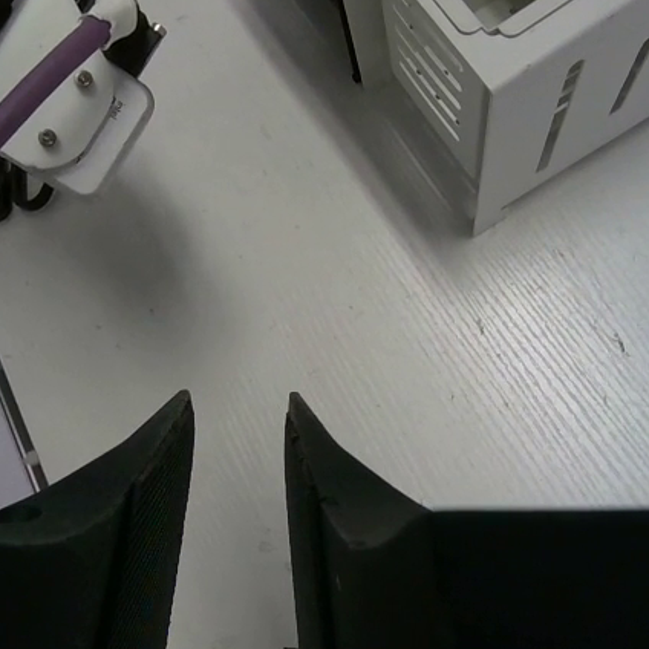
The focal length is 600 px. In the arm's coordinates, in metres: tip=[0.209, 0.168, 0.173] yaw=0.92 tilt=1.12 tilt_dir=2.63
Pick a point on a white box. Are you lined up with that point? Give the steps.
White box: at (530, 61)
Going straight down, the gripper lands at: (338, 437)
Gap right in the picture ≈ 0.081 m
Gap up in the picture ≈ 0.103 m
Picture right, in the arm's axes = (cos(yaw), sin(yaw)) = (cos(0.92), sin(0.92)) = (0.606, 0.796)
Picture up, in the arm's axes = (-sin(yaw), cos(yaw)) = (-0.796, 0.606)
Move = gap right × picture right + gap up × picture up = 0.081 × (0.606, 0.796) + 0.103 × (-0.796, 0.606) = (-0.033, 0.127) m
New position = tip + move = (0.209, 0.168) + (-0.033, 0.127) = (0.176, 0.295) m
Length of the move = √((-0.033)² + 0.127²) = 0.131 m
Lined up (within 0.02 m)? 0.131 ≥ 0.02, so no
